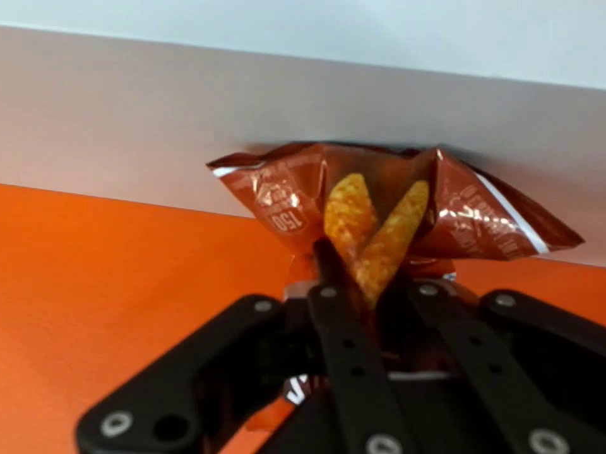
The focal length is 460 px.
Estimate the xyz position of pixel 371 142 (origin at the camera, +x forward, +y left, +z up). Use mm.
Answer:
(160, -23, 29)

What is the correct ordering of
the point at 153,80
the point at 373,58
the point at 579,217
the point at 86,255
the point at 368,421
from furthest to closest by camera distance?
the point at 86,255 > the point at 579,217 > the point at 153,80 > the point at 373,58 > the point at 368,421

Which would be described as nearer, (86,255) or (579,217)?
(579,217)

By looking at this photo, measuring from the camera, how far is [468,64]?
0.386 ft

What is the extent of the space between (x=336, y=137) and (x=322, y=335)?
0.263ft

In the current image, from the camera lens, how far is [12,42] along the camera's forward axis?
12.7 centimetres

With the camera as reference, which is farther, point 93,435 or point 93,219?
point 93,219

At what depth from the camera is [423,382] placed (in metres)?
0.095

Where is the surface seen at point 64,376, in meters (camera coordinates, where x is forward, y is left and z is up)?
(0.283, 0.152, -0.095)

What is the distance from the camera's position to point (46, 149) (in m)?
0.220

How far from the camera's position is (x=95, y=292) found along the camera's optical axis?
295 mm

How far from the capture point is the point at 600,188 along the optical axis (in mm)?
176

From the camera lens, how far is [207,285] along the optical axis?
0.977 feet

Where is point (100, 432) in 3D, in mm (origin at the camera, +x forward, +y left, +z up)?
(79, 36, -36)

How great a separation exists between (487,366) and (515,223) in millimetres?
67

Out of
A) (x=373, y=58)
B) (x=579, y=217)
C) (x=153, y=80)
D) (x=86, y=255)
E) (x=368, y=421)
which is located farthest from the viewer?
(x=86, y=255)

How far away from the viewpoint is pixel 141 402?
3.38 inches

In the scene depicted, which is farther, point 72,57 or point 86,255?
point 86,255

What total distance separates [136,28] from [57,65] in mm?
37

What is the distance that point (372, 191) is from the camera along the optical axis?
0.146 m

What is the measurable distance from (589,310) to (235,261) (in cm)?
22.2

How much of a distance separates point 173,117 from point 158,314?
168 mm

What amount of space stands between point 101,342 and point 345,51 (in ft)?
0.823
